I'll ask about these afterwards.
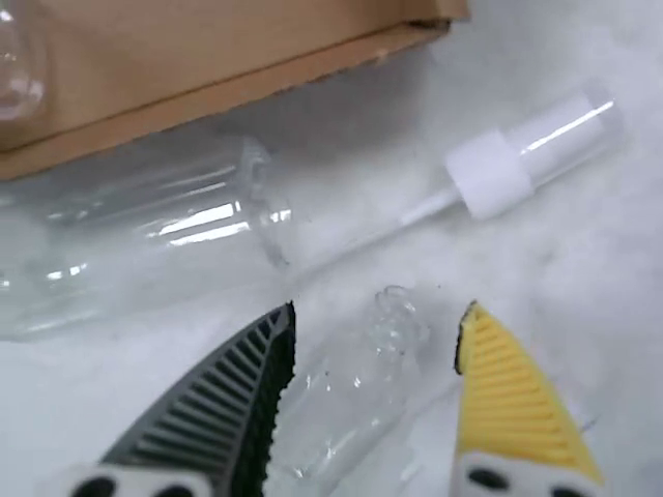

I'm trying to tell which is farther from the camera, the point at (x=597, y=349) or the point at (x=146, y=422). the point at (x=597, y=349)
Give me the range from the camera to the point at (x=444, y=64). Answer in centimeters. approximately 13.5 cm
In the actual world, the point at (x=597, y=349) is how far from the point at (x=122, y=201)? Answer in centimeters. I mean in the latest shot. approximately 17.3 cm
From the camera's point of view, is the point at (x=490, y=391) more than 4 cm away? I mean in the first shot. yes
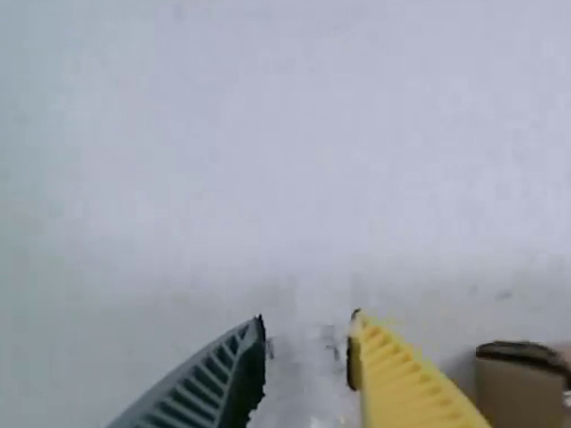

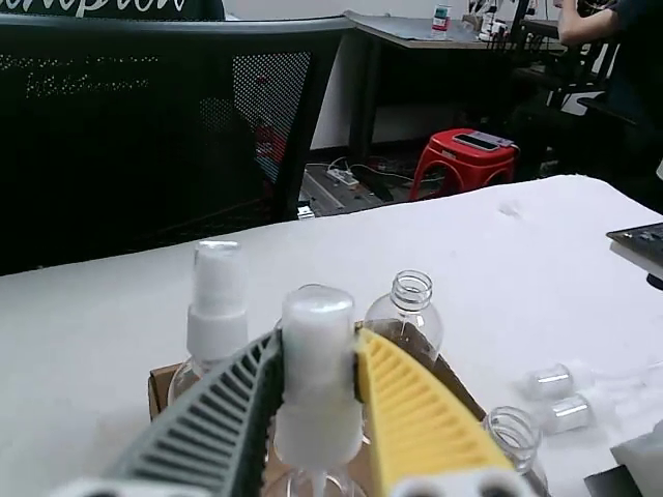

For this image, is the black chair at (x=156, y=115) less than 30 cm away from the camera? no
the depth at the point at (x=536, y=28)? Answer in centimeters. approximately 174.8 cm
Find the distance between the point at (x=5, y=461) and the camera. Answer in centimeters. approximately 24.6 cm
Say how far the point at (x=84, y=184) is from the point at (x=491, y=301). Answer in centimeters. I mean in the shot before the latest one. approximately 12.3 cm
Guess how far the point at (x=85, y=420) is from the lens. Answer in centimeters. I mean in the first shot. approximately 19.4 cm
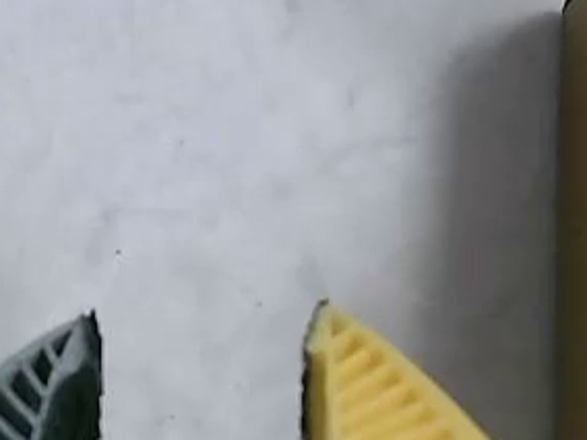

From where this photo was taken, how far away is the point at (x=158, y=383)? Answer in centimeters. approximately 20.6 cm
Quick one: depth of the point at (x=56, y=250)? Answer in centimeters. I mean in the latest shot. approximately 21.3 cm
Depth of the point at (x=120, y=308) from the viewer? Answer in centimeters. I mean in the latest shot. approximately 21.0 cm
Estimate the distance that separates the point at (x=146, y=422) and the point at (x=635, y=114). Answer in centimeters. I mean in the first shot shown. approximately 15.2 cm
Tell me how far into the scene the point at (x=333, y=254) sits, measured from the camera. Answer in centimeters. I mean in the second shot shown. approximately 14.6 cm
